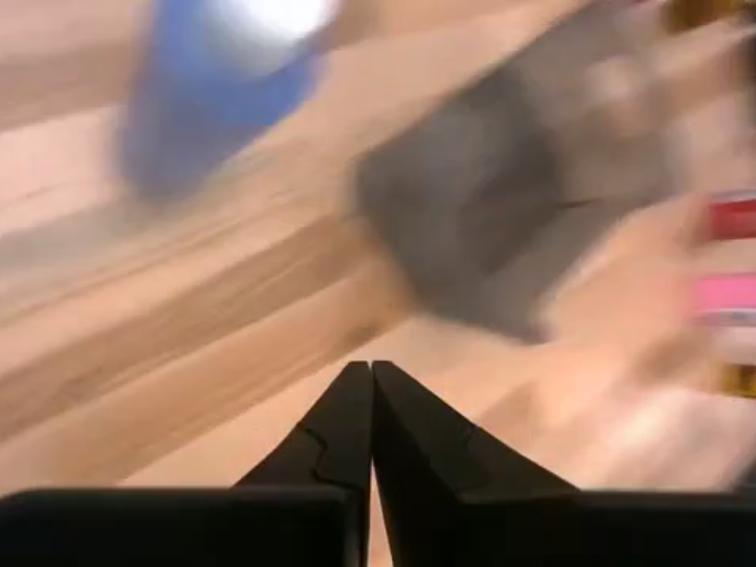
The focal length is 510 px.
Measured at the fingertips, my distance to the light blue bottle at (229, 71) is 0.239m.
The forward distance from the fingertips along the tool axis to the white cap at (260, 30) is 0.234m.
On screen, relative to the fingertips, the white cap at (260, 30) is higher.
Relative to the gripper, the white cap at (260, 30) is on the left.
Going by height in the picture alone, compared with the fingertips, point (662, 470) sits lower.
